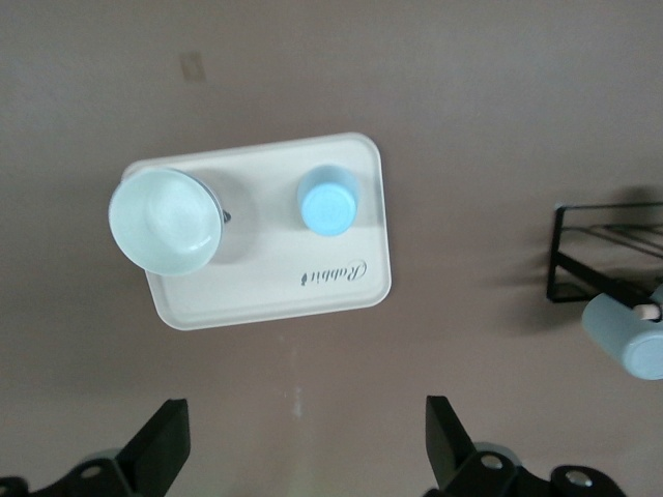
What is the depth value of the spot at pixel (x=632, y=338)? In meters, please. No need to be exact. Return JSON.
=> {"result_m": 0.39}
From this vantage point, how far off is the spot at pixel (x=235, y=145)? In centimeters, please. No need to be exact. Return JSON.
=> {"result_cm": 47}
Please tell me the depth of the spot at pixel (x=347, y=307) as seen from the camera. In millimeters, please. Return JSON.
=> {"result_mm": 539}
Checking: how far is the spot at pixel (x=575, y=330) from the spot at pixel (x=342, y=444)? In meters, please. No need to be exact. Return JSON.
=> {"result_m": 0.38}
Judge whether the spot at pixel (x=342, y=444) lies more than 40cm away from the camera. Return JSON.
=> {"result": true}
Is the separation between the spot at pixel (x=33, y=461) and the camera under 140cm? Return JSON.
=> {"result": true}
